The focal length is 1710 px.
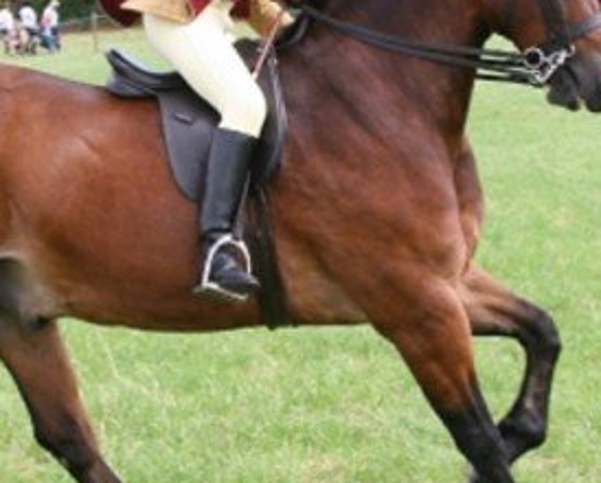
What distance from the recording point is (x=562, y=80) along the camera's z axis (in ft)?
19.6

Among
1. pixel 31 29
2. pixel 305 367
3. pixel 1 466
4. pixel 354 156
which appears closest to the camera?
pixel 354 156

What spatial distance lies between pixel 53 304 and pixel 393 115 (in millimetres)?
1374

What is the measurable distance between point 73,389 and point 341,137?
55.7 inches

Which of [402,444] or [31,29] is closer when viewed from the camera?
[402,444]

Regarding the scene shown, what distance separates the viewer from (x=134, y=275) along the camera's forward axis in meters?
5.88

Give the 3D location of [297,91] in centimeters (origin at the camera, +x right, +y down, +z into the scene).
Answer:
(-1, -53, 601)

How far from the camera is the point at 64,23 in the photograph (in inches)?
2248

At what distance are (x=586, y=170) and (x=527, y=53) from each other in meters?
10.1

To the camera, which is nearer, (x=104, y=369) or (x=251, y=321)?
(x=251, y=321)

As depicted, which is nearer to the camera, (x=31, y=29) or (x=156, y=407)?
(x=156, y=407)

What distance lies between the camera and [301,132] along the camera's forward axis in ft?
19.4

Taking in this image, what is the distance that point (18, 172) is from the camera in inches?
232

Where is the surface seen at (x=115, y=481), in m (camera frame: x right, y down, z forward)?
(-0.67, 0.87, 6.24)

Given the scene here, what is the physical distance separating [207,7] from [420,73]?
2.57ft

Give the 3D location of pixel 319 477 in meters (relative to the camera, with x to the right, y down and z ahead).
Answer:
(0.07, 0.94, 6.93)

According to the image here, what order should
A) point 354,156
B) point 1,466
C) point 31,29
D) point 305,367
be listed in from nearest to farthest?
point 354,156
point 1,466
point 305,367
point 31,29

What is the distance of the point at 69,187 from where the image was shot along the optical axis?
588 centimetres

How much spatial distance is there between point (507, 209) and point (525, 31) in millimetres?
7860

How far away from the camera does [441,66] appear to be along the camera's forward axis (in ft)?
19.8

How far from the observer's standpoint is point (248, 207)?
229 inches

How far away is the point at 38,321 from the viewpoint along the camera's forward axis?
6.19m

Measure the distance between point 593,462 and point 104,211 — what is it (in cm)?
239
